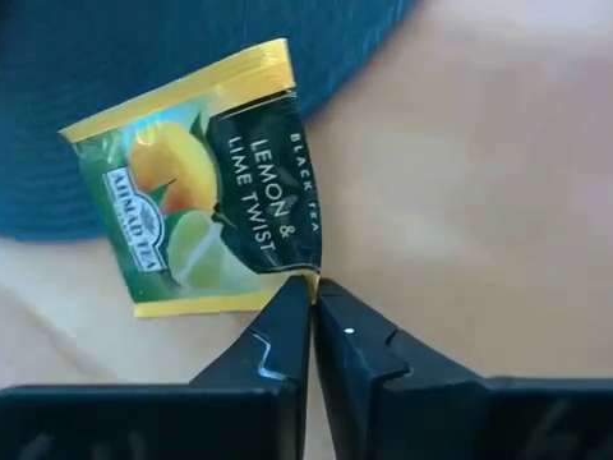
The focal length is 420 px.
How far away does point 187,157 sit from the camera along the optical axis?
10.4 cm

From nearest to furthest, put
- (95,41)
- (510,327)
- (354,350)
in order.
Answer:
1. (354,350)
2. (510,327)
3. (95,41)

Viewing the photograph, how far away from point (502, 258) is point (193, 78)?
8.2cm

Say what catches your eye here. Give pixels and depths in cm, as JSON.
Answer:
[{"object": "pale wooden table", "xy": [511, 192], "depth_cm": 9.4}, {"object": "round black woven mat", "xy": [64, 115], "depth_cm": 14.8}]

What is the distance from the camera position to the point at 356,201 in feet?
0.35

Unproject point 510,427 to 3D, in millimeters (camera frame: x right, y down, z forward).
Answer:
(17, 17, 36)

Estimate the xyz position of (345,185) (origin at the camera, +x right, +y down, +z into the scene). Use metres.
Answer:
(0.010, -0.011, 0.109)

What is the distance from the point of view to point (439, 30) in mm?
99

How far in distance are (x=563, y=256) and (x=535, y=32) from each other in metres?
0.05

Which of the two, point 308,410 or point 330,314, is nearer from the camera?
point 330,314

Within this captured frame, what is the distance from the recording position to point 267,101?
94mm

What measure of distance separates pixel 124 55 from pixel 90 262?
0.07 metres

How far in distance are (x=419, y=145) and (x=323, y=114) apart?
2.6 centimetres

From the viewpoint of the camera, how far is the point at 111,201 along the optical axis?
0.382 feet

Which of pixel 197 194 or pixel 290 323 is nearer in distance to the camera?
pixel 290 323

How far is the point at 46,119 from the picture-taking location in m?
0.15

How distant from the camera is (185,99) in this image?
0.10m

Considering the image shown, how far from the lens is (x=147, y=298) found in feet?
0.40
